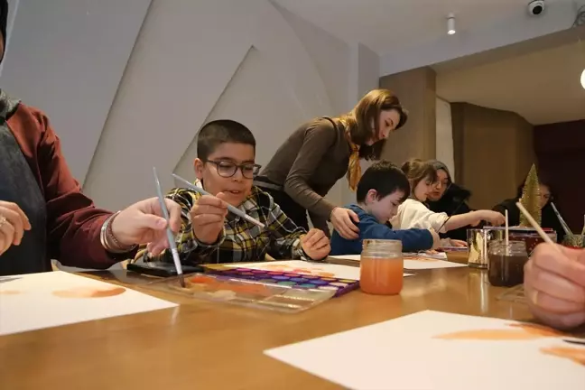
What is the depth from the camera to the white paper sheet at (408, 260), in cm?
122.2
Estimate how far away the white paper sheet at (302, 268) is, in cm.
95.3
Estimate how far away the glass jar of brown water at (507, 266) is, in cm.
81.2
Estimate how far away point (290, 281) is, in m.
0.746
